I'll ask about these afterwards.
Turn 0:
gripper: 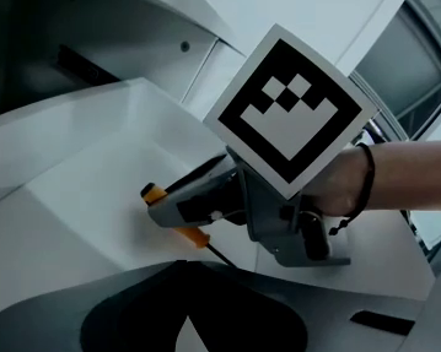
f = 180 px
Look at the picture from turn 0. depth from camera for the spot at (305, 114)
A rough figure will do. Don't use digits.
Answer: nine centimetres
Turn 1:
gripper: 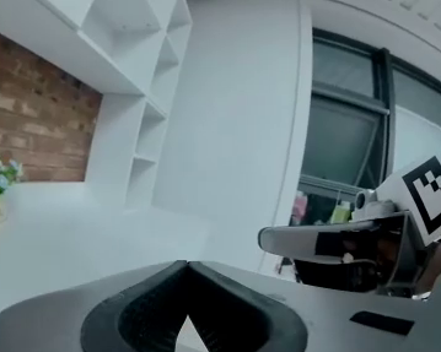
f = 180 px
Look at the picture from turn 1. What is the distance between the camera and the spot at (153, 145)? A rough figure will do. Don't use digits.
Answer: ninety-five centimetres
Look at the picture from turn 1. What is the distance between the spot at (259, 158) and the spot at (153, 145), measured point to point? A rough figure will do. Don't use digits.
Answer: sixty-eight centimetres
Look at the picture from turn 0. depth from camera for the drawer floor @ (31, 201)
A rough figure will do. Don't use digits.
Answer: twelve centimetres
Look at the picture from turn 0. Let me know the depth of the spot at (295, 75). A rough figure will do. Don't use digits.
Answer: nine centimetres
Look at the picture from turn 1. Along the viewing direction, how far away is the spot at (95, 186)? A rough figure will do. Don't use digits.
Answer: sixty-nine centimetres
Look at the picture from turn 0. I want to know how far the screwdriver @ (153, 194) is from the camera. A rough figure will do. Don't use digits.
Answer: seventeen centimetres
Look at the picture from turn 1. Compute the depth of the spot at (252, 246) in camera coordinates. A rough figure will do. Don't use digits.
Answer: one hundred twenty-three centimetres
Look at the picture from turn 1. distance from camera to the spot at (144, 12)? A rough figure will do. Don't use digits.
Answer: fifty-five centimetres
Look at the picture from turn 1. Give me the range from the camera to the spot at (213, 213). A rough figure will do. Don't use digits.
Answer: one hundred twenty-three centimetres
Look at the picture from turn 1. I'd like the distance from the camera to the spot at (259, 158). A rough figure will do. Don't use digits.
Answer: one hundred twenty-four centimetres
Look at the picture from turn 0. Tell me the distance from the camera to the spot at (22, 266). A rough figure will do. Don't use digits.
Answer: nine centimetres
